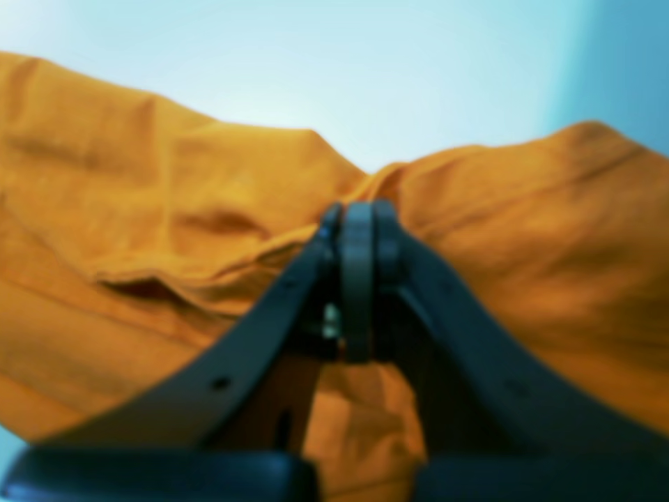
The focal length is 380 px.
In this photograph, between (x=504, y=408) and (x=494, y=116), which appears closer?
(x=504, y=408)

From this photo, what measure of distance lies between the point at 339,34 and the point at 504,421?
166 millimetres

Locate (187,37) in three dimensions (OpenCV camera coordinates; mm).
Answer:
(-70, -102, 189)

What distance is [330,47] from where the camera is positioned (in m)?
0.166

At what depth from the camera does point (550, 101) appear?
13.7 centimetres

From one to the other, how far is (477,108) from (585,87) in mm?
39

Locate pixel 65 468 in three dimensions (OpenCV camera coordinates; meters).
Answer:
(-0.027, 0.022, 0.040)

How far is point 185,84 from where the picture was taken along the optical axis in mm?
187

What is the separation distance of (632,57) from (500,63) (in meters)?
0.046

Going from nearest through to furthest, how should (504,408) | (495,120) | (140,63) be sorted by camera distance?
(504,408)
(495,120)
(140,63)

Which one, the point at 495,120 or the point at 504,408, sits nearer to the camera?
the point at 504,408

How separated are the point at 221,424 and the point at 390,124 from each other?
0.133m

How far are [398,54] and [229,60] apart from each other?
0.079m

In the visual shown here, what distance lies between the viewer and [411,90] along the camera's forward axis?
15.3 cm

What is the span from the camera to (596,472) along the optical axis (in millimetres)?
37

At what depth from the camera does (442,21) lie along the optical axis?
0.152m

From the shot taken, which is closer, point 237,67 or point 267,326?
point 267,326

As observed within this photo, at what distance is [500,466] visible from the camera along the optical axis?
38mm

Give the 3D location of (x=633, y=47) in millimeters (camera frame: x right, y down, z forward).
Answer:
(109, -74, 130)

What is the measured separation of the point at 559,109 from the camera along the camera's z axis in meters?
0.136

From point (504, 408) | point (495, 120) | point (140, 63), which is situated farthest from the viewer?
point (140, 63)

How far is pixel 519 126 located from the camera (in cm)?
13.9

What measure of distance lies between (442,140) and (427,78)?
0.027 meters
